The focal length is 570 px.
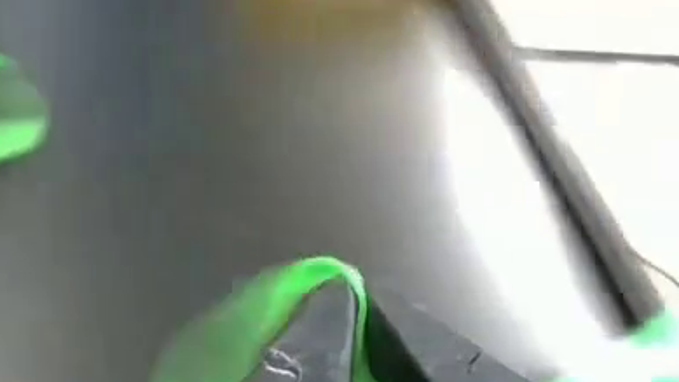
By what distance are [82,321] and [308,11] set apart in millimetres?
238

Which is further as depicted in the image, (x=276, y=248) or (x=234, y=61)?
(x=234, y=61)

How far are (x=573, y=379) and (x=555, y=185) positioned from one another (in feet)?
0.41

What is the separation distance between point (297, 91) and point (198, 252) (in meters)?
0.12

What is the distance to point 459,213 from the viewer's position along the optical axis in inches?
12.43

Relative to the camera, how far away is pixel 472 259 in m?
0.30

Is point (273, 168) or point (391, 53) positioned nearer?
point (273, 168)

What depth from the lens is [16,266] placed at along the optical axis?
0.717 feet

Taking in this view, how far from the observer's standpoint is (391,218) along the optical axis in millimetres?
297

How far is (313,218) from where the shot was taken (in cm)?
28.0

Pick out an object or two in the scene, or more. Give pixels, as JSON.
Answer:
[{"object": "bright green rubber band", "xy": [255, 346]}]

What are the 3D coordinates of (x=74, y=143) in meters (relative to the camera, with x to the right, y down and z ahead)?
(-0.123, -0.022, 0.257)

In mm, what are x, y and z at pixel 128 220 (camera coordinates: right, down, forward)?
(-94, 13, 246)

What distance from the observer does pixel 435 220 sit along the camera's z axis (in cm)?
30.6

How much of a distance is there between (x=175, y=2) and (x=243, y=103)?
0.08 meters

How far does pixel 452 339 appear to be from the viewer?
0.257ft

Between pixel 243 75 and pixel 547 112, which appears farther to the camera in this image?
pixel 547 112

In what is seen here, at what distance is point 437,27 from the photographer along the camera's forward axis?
40.6cm
